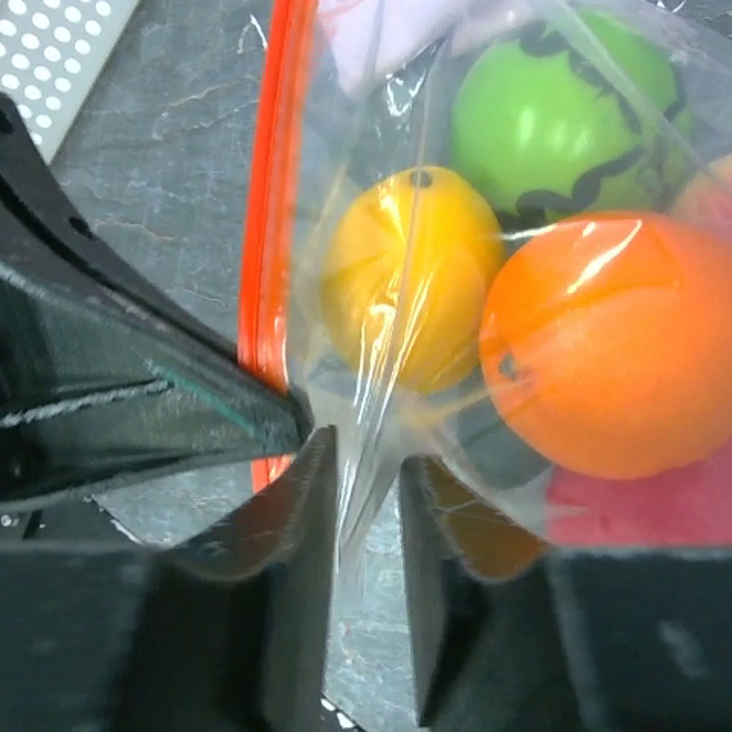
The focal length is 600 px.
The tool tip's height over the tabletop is 0.14 meters.
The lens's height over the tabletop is 0.28 meters.
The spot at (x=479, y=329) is 0.10 meters above the tabletop.
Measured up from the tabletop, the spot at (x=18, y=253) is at 0.20 meters.
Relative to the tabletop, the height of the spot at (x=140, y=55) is 0.00 meters.
